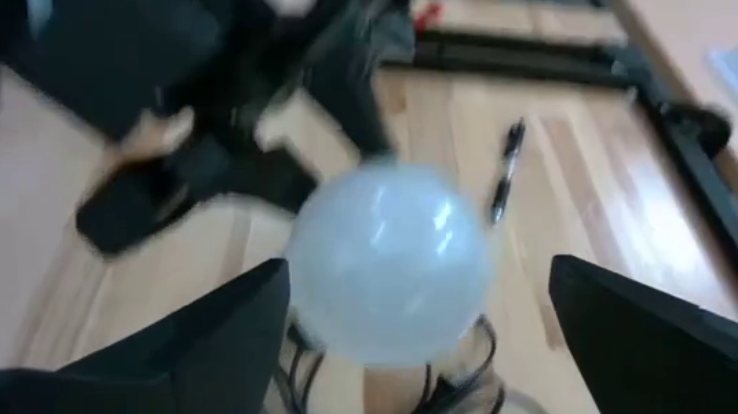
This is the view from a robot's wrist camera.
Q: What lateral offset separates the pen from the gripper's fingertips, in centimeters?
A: 12.3 right
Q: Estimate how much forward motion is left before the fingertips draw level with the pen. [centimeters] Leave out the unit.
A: 36.7
